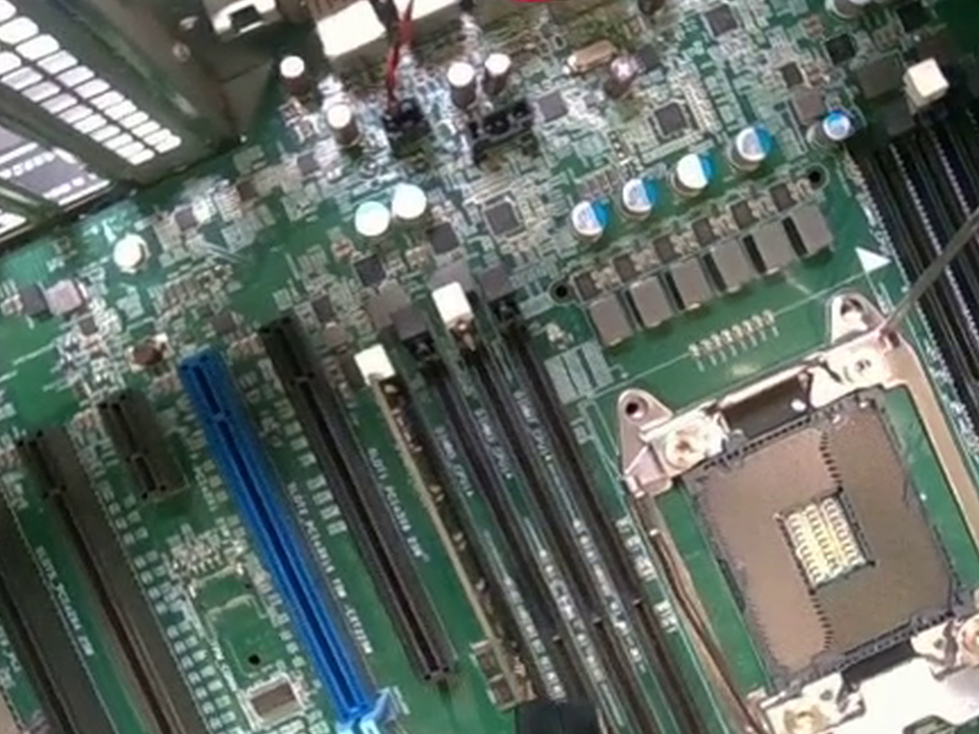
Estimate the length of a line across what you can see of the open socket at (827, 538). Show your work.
Physical size ≈ 8.7 cm
Edge pixels: (755, 383), (916, 726)
Size in pixels = √((916 − 755)² + (726 − 383)²) = 379 px
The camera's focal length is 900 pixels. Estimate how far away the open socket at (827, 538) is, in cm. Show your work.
Depth = focal length × physical size ÷ size in pixels = 900 × 8.7 ÷ 379 = 20.7 cm
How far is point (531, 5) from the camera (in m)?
0.212
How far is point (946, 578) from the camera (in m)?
0.213
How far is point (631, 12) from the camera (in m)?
0.213
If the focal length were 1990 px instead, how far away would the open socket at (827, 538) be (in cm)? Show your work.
Depth = focal length × physical size ÷ size in pixels = 1990 × 8.7 ÷ 379 = 45.7 cm
